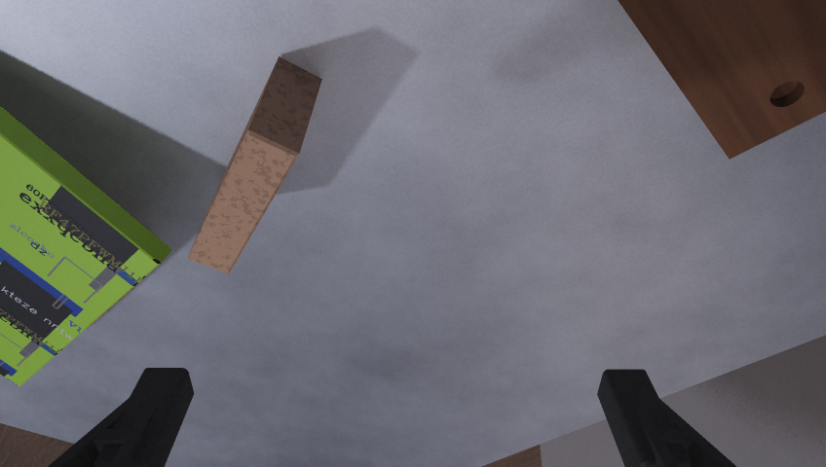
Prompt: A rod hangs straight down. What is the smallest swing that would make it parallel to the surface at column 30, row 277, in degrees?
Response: About 76°

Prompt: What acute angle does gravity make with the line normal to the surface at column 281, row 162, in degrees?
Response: About 0°

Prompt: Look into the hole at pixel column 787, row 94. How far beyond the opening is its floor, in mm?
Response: About 4 mm

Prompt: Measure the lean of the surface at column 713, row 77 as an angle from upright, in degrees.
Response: About 90°

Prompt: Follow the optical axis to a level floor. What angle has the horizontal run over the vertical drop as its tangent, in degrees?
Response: About 48°

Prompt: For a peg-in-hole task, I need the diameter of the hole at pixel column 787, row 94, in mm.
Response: About 7 mm

